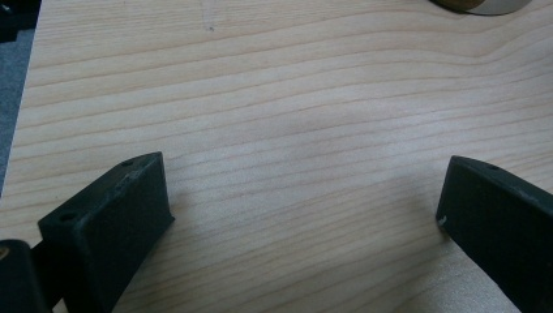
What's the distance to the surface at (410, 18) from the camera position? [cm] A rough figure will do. 14
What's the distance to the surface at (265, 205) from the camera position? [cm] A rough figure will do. 10
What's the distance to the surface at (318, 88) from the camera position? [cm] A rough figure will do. 12
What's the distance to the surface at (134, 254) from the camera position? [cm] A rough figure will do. 7
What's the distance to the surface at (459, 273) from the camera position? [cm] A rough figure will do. 9
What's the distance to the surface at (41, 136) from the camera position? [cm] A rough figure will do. 11
